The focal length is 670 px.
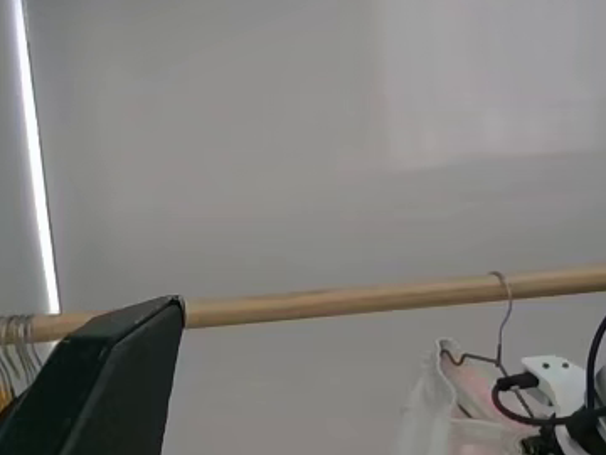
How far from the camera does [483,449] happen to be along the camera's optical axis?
49.3 centimetres

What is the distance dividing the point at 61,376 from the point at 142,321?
0.016m

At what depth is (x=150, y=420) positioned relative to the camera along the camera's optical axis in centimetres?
8.7

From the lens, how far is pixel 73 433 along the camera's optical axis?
0.218 feet

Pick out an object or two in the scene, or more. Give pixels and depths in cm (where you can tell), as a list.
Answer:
- wire hanger (504, 322)
- wooden rail (357, 299): 67.1 cm

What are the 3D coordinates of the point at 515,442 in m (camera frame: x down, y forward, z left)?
(0.165, 0.487, -0.163)

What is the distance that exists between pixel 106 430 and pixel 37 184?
127.7 cm

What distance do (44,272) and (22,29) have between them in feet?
1.517

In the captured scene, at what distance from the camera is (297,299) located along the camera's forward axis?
0.675 metres

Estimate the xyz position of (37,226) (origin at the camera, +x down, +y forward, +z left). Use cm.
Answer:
(0.1, 133.4, 52.3)

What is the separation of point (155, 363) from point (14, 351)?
25.05 inches

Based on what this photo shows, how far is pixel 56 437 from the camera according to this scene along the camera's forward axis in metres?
0.066

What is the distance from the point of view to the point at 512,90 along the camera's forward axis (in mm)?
1025

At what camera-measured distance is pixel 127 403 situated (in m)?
0.079

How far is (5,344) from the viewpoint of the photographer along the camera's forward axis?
2.123 ft
